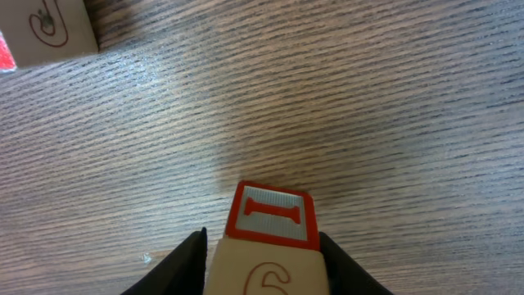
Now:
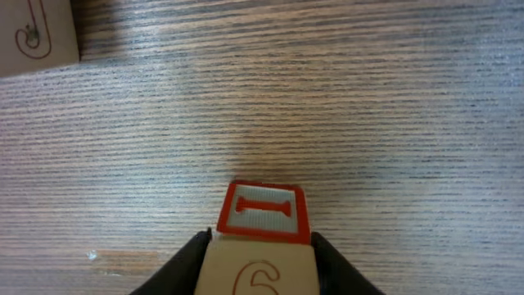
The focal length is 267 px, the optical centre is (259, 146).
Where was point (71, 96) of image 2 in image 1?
[97, 91]
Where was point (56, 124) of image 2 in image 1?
[89, 125]
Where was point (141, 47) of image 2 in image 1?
[157, 19]
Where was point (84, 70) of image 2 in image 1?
[105, 59]
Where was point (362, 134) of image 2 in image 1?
[419, 66]
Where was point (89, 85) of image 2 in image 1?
[113, 75]
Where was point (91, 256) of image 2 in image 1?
[146, 260]
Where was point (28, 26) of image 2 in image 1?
[40, 11]
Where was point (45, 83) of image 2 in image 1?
[70, 83]
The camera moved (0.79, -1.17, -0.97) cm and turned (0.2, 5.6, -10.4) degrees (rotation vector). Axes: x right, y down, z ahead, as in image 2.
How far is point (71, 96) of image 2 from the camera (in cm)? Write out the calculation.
Match in image 1: (97, 91)
Lens distortion: small
With the camera's turn undone = (97, 91) rotated by (-0.2, -5.6, 10.4) degrees = (73, 56)
Shift in y = 56 - 96 = -40 px
Pixels from centre = 56 - 146 = -90 px
Depth = (focal length · move down - pixels from centre · move ahead) / shift = (267 · (-1.17) - (-90) · (-0.97)) / (-40) = (-312.39 - 87.3) / (-40) = -399.69 / (-40) = 10.0 cm
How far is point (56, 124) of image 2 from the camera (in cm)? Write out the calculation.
Match in image 1: (89, 125)
Lens distortion: small
With the camera's turn undone = (89, 125) rotated by (-0.2, -5.6, 10.4) degrees = (57, 90)
Shift in y = 90 - 124 = -34 px
Pixels from centre = 90 - 146 = -56 px
Depth = (focal length · move down - pixels from centre · move ahead) / shift = (267 · (-1.17) - (-56) · (-0.97)) / (-34) = (-312.39 - 54.32) / (-34) = -366.71 / (-34) = 10.8 cm
